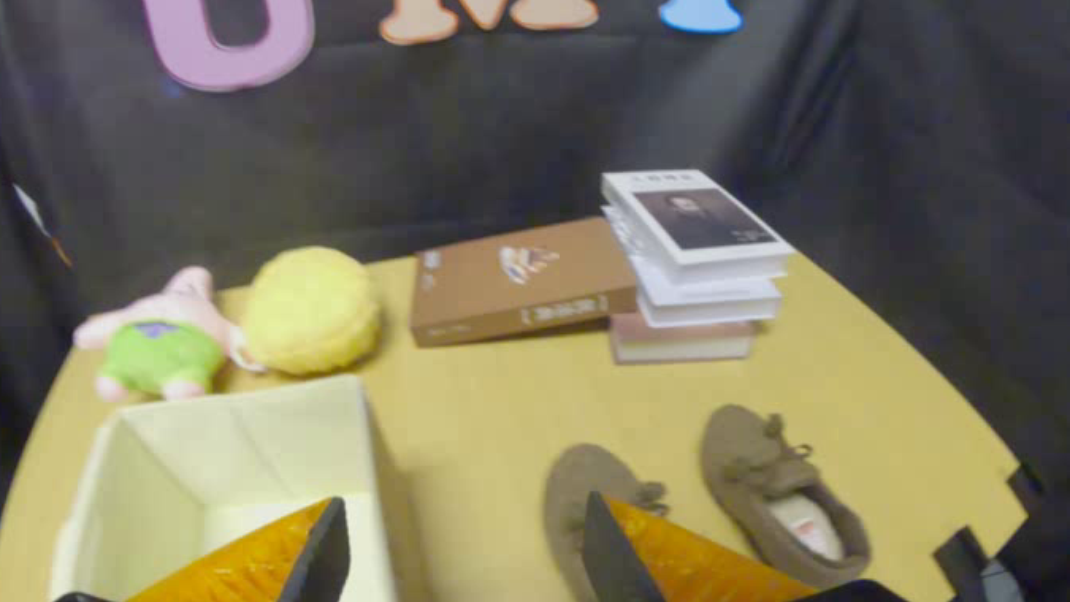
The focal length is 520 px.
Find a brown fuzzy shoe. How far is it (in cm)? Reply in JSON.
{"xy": [807, 536], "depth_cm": 28.1}
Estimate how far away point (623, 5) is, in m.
0.711
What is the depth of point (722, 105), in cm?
84.0
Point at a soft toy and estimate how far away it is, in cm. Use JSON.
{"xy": [313, 306], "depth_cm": 53.0}
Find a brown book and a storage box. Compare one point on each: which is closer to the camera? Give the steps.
Brown book: at (539, 278), depth ≈ 58.3 cm
Storage box: at (208, 464), depth ≈ 34.9 cm
Compare the depths: 34.9 < 58.3
Closer to the camera: storage box
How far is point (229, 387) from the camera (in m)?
0.555
